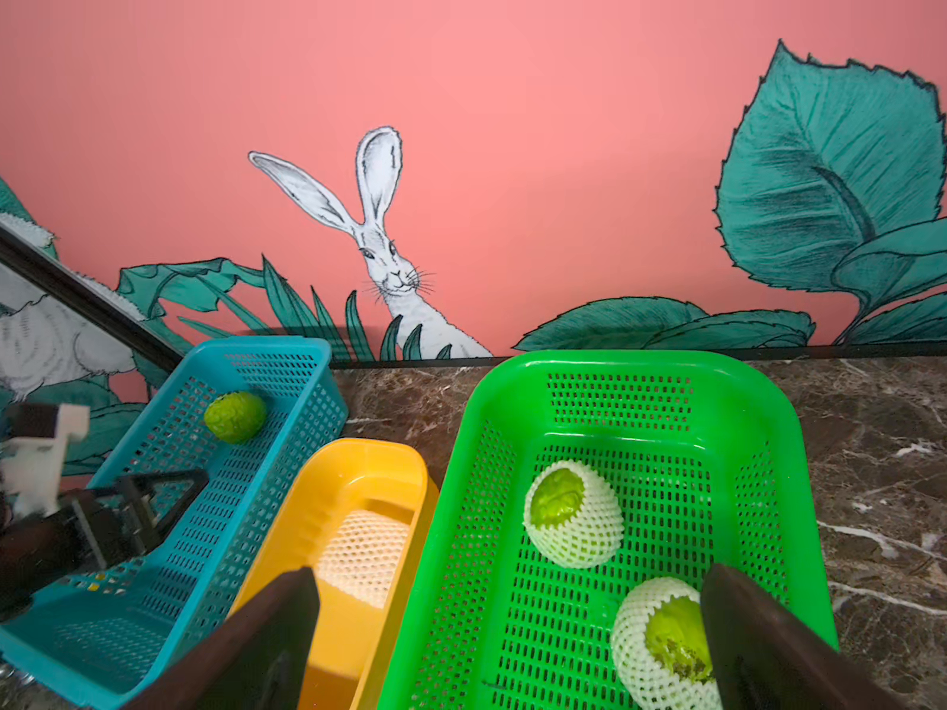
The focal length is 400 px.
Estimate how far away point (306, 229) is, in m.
0.455
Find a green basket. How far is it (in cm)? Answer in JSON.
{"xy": [682, 425], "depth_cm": 38.3}
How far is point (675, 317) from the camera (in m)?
0.450
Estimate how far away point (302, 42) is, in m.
0.314
